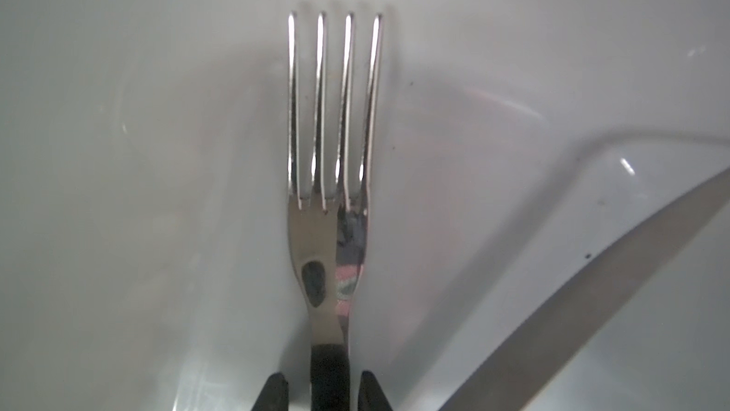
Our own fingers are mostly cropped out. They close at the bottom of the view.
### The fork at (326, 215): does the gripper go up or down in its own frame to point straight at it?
Shift up.

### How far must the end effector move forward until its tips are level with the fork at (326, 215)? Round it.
Estimated 2 cm.

